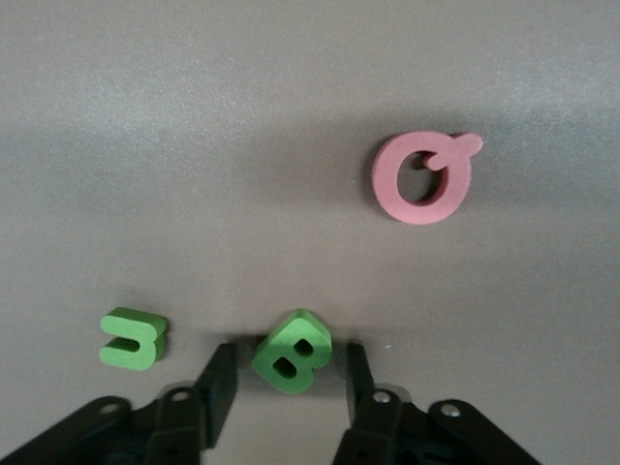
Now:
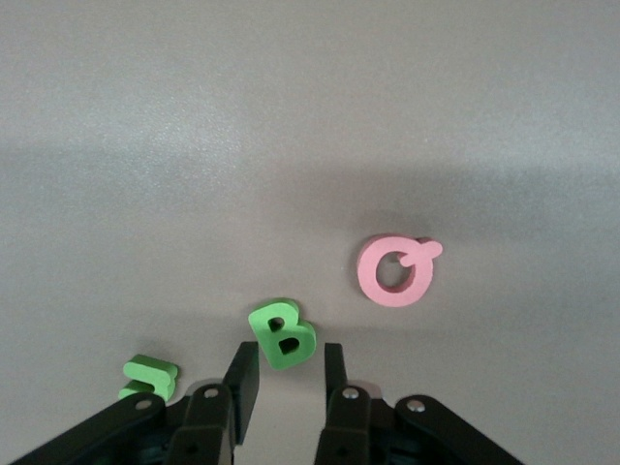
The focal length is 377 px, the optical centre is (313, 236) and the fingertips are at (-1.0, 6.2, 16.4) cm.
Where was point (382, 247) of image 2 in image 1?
[404, 146]
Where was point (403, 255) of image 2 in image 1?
[431, 155]
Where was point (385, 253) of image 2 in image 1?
[408, 154]
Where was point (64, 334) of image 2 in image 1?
[30, 289]
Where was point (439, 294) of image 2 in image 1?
[478, 205]
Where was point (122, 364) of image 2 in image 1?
[100, 319]
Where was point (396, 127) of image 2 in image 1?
out of view
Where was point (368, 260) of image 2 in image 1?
[387, 164]
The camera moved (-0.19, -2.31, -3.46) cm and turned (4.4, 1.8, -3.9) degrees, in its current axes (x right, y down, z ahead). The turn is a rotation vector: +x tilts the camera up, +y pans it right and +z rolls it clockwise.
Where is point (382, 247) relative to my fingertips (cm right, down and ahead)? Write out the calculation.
Same point in image 1: (404, 146)
Lens distortion: small
Corrected for the turn = (404, 146) rotated by (-4.4, -1.8, 3.9) degrees = (395, 182)
Parallax in y = 182 - 247 = -65 px
Pixels from centre = 182 - 236 = -54 px
Depth = (focal length * move down - pixels from centre * move ahead) / parallax = (377 * (-2.31) - (-54) * (-3.46)) / (-65) = (-870.87 - 186.84) / (-65) = -1057.71 / (-65) = 16.3 cm
Right of the camera = (x - centre x) * depth / focal length = (382 - 313) * 16.3 / 377 = 3.0 cm
Down from the camera = (y - centre y) * depth / focal length = (247 - 236) * 16.3 / 377 = 0.5 cm
From the fingertips = (right, down, depth) - fingertips = (3.0, 0.5, 16.3) - (-1.0, 6.2, 16.4) = (4.0, -5.7, -0.1) cm
Between the fingers? no
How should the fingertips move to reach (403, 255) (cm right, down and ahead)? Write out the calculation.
Same point in image 1: (431, 155)
Lens distortion: small
Corrected for the turn = (431, 155) rotated by (-4.4, -1.8, 3.9) degrees = (421, 193)
Parallax in y = 193 - 255 = -62 px
Pixels from centre = 193 - 236 = -43 px
Depth = (focal length * move down - pixels from centre * move ahead) / parallax = (377 * (-2.31) - (-43) * (-3.46)) / (-62) = (-870.87 - 148.78) / (-62) = -1019.65 / (-62) = 16.4 cm
Right of the camera = (x - centre x) * depth / focal length = (403 - 313) * 16.4 / 377 = 3.9 cm
Down from the camera = (y - centre y) * depth / focal length = (255 - 236) * 16.4 / 377 = 0.8 cm
From the fingertips = (right, down, depth) - fingertips = (3.9, 0.8, 16.4) - (-1.0, 6.2, 16.4) = (4.9, -5.4, 0.0) cm
Between the fingers? no
